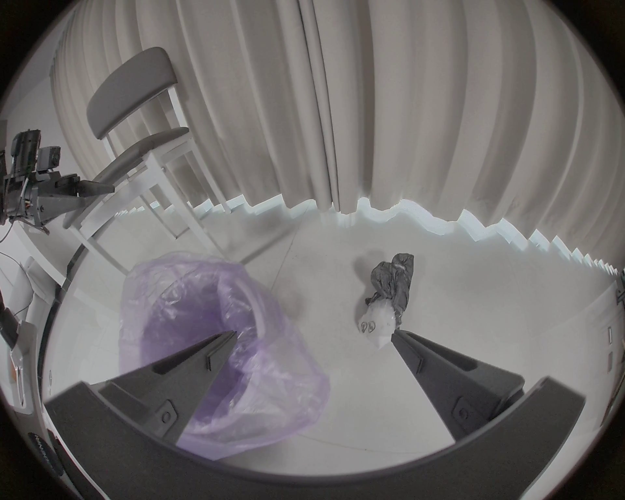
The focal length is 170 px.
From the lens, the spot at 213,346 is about 6 cm away.
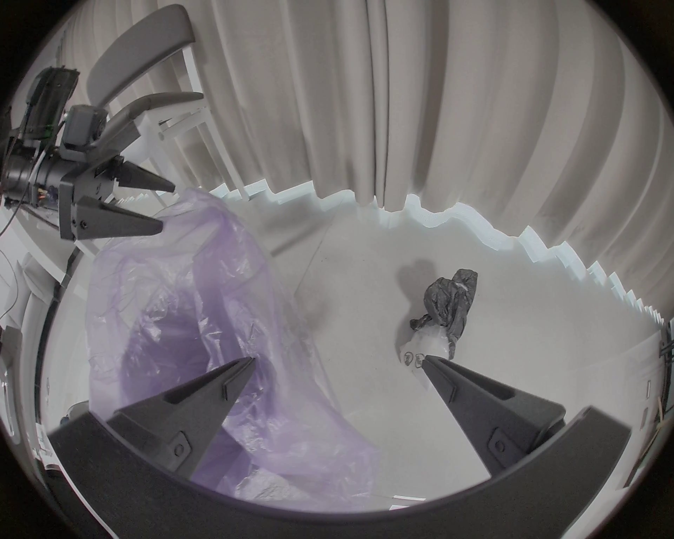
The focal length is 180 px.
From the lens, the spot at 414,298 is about 38 cm away.
